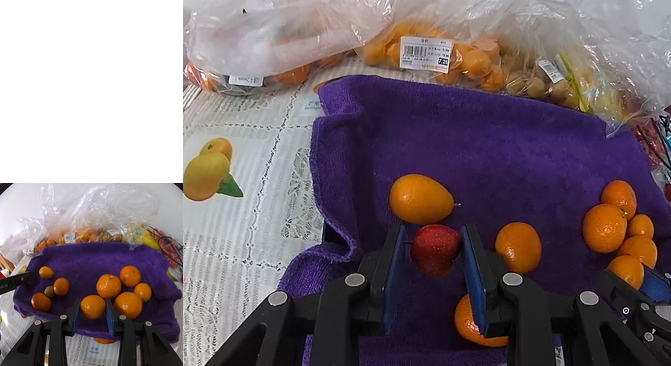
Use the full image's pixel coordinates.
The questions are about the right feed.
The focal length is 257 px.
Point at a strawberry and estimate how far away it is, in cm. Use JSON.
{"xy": [436, 248], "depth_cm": 10.6}
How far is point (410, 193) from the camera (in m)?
0.156
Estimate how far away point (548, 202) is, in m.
0.209
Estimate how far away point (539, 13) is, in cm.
19.9
